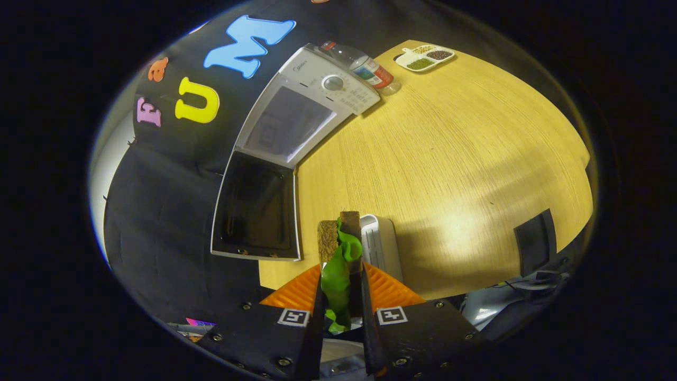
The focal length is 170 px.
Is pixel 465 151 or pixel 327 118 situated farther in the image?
pixel 327 118

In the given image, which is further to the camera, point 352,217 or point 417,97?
point 417,97

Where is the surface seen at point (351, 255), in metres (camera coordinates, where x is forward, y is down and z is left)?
(0.117, 0.048, -0.006)

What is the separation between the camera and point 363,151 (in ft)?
1.194

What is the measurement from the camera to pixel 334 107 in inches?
14.89

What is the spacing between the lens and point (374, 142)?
0.344 metres

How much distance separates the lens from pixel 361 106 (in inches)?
13.80

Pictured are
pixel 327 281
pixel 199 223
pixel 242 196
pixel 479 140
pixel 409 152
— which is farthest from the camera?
pixel 199 223

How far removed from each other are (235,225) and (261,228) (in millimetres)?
71

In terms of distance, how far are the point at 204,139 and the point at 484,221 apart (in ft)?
3.956

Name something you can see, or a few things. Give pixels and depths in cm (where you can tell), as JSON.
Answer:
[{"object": "divided tray", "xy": [425, 57]}, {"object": "tabletop", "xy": [449, 158], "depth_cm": 22.2}, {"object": "food", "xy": [340, 253], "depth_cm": 11.2}, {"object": "labelled bottle", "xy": [364, 69], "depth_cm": 26.4}]

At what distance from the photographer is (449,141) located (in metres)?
0.223

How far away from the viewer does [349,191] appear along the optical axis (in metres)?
0.371

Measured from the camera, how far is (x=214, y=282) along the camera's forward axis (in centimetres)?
72.0

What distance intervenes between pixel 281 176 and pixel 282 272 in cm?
39.9

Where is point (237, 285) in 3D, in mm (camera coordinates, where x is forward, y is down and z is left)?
(827, 656, 686)

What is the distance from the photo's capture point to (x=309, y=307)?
0.075m

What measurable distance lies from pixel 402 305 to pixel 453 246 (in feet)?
0.568
